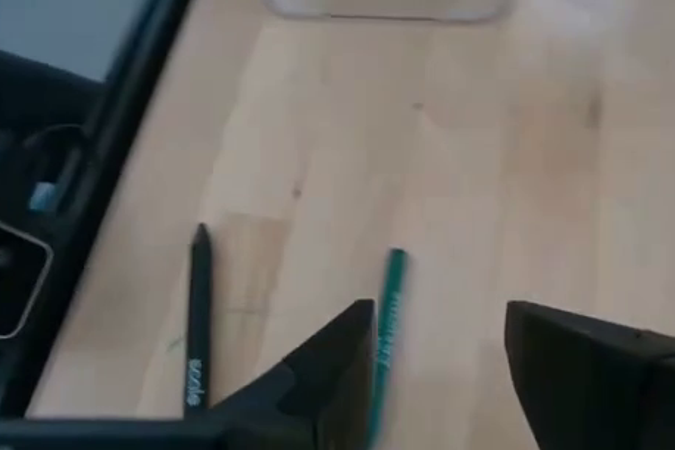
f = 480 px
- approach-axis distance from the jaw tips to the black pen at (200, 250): 11.1 cm
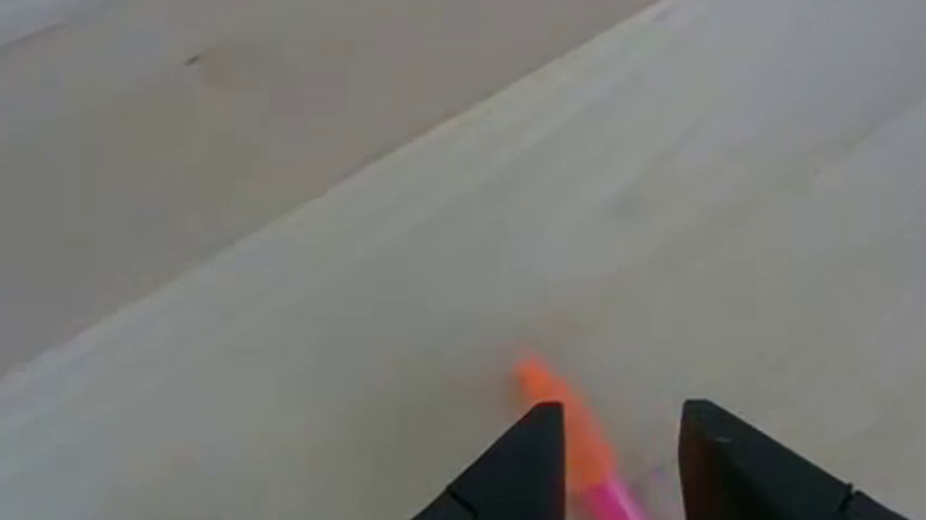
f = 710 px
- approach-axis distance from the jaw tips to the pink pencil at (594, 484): 1.1 cm
